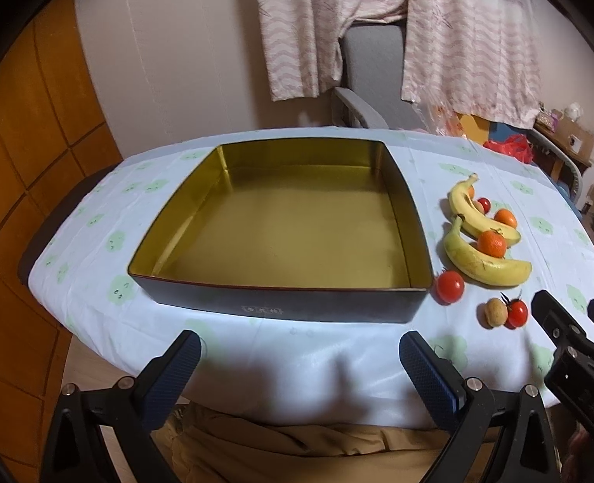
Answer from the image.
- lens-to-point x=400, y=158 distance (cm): 39.4
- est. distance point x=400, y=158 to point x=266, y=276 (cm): 33.3
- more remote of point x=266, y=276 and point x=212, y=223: point x=212, y=223
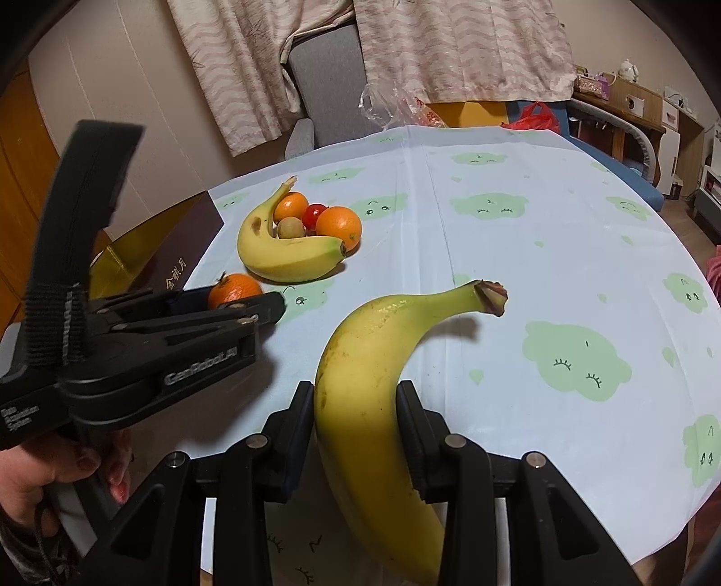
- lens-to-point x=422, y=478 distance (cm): 6.7
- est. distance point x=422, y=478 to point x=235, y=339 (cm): 8.0
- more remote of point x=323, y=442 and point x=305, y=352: point x=305, y=352
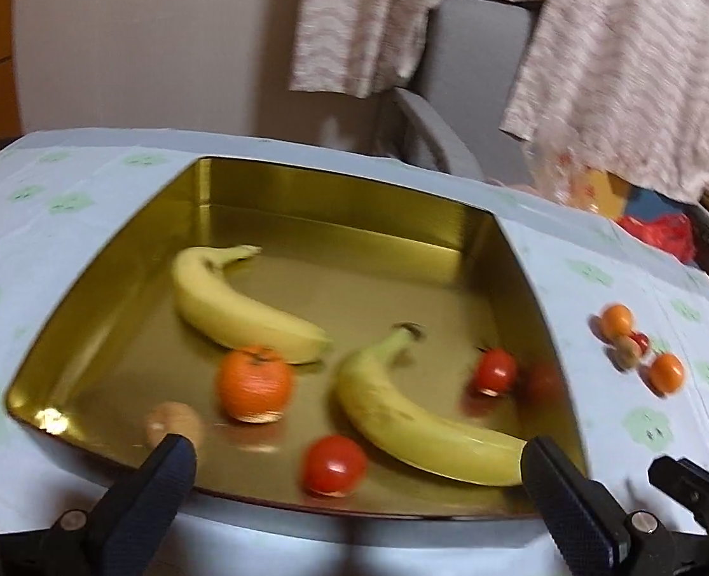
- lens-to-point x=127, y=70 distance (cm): 102.2
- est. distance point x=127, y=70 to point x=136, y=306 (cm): 126.3
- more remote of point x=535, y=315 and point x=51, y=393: point x=535, y=315
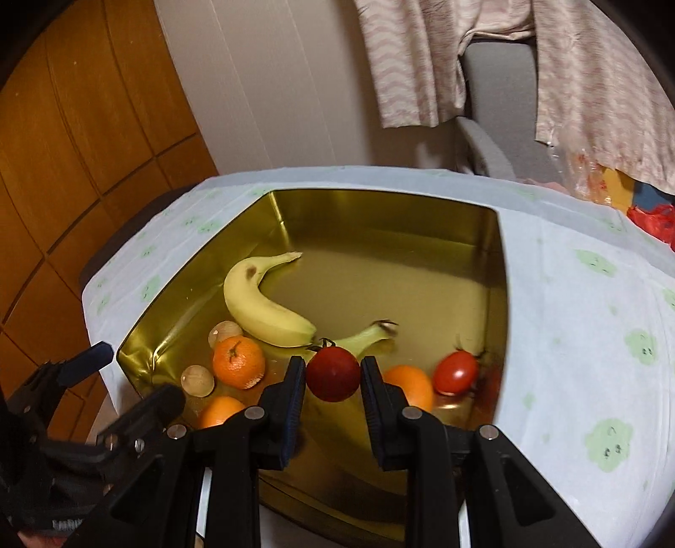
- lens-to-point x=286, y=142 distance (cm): 120.7
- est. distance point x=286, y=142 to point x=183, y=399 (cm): 141.2
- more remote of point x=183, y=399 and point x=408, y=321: point x=408, y=321
